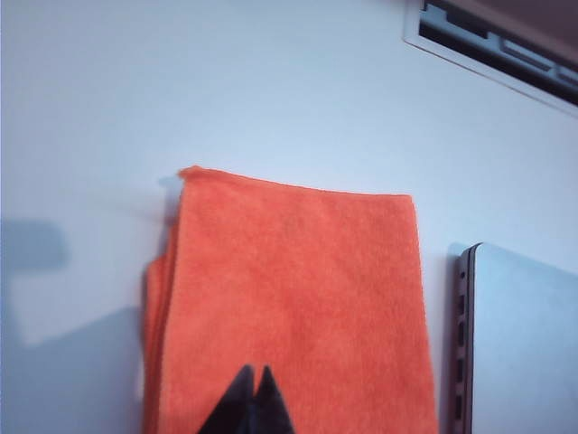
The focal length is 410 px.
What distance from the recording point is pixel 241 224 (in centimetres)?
23.3

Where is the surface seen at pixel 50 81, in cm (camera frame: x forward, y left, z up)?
(25.1, 15.0, 8.3)

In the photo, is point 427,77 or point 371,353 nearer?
point 371,353

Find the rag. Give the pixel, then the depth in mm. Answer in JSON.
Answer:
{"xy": [298, 299], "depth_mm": 234}

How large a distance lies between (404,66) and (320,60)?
80 mm

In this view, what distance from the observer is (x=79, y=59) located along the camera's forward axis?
263mm

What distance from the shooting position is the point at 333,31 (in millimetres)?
345

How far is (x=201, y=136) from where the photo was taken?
0.269 metres

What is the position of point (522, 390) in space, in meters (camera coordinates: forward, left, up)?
(0.250, -0.137, -0.105)

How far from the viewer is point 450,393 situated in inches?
10.12

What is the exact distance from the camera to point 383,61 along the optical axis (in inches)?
13.80

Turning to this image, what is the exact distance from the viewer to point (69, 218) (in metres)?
0.224

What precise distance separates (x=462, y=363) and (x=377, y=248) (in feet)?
0.286

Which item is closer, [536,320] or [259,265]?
[259,265]

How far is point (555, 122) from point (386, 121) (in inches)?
7.52

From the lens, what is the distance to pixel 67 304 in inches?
8.21

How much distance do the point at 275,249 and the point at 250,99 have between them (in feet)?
0.386
